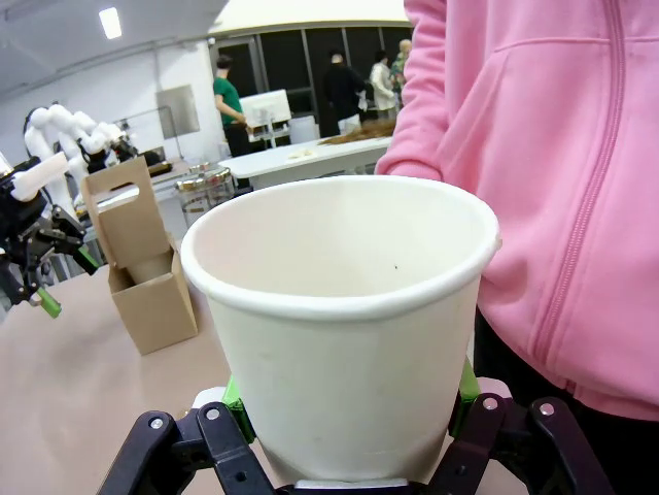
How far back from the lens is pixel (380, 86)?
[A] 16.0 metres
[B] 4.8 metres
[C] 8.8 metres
[B] 4.8 metres
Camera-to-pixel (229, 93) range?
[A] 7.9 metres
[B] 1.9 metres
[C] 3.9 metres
[C] 3.9 metres
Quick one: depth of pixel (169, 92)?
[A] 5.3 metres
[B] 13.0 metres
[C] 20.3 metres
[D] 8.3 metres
[A] 5.3 metres
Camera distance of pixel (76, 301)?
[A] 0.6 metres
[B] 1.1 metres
[A] 0.6 metres
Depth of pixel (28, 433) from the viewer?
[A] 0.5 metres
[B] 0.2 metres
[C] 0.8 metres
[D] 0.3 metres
[D] 0.3 metres
